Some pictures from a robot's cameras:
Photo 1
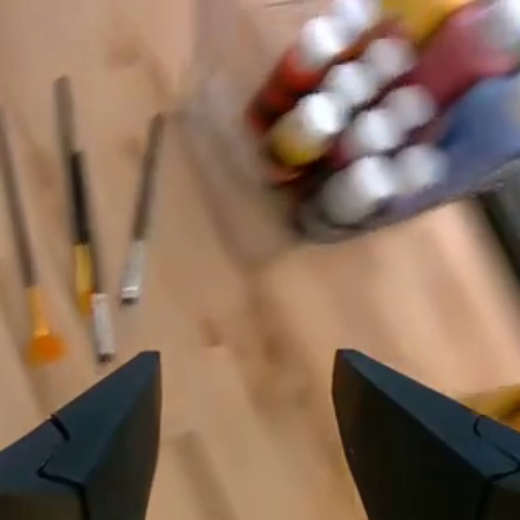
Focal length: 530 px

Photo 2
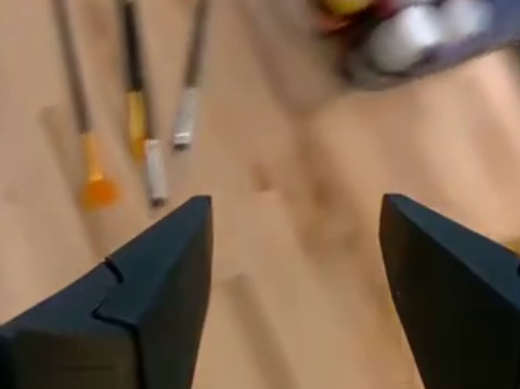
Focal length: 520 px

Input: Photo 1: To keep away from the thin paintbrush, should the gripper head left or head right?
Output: Right
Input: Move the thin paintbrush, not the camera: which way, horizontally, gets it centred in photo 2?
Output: Right
